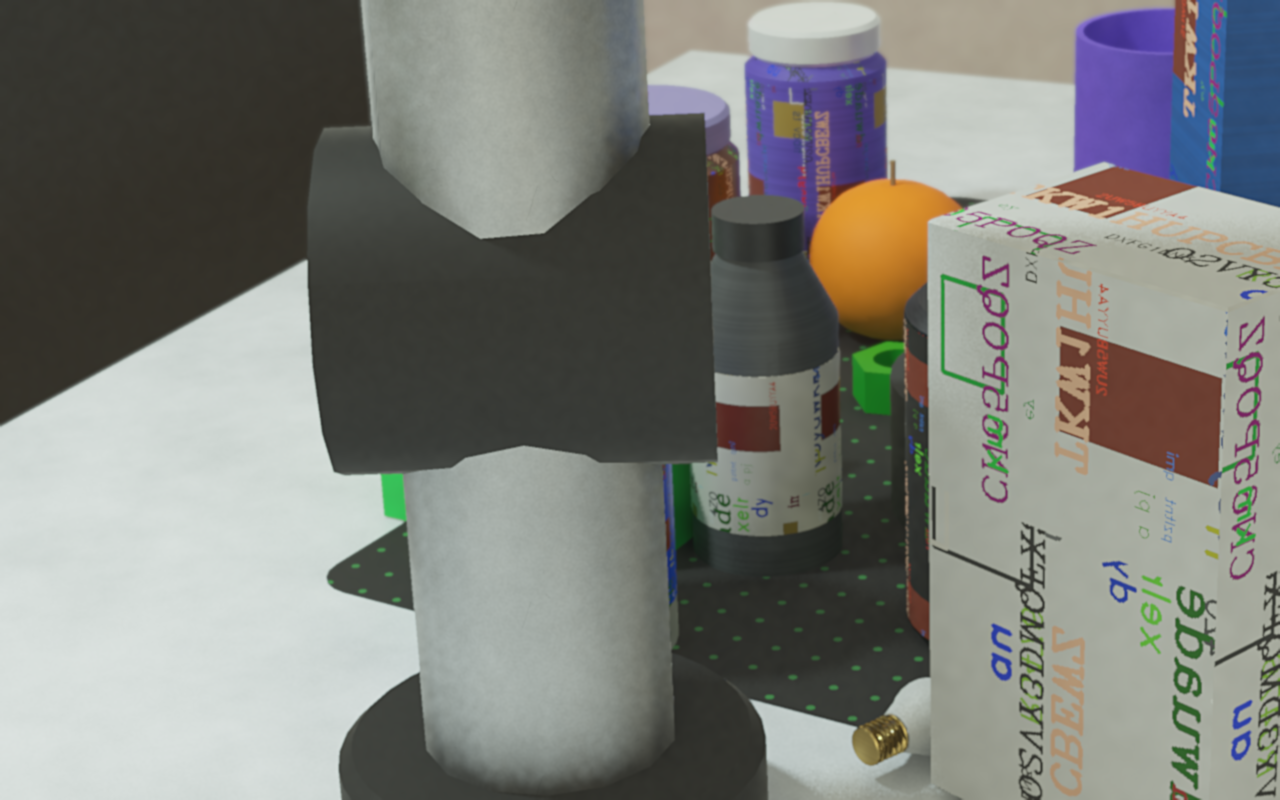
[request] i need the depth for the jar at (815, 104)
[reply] Roughly 1.118m.
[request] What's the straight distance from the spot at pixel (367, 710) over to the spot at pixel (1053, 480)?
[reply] That's roughly 0.201m.
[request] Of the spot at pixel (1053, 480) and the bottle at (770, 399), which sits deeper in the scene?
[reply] That would be the bottle at (770, 399).
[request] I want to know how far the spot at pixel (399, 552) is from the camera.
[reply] That's 0.916m.
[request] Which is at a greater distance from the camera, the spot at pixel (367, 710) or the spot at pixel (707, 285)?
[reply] The spot at pixel (367, 710) is more distant.
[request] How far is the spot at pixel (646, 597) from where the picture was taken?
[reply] The spot at pixel (646, 597) sits about 0.689m away.
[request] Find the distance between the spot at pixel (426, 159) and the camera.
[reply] About 0.635m.
